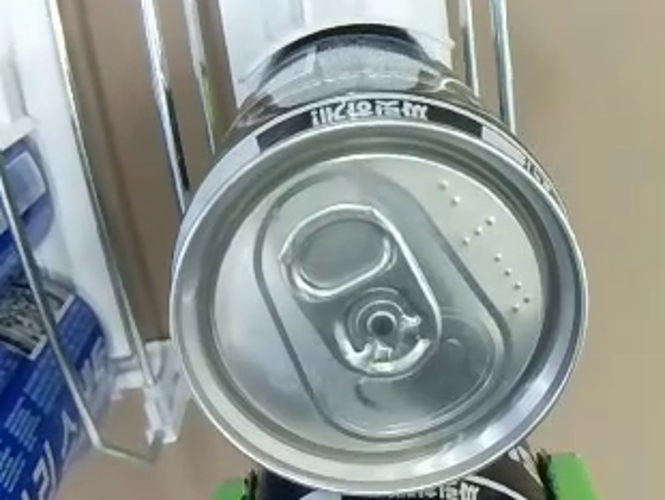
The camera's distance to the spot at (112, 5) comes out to 8.6 inches.
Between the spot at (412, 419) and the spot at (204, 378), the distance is 1.2 inches.
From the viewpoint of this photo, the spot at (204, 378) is 4.1 inches away.
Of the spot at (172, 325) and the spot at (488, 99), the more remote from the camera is the spot at (488, 99).
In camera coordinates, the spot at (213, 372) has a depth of 4.1 inches.
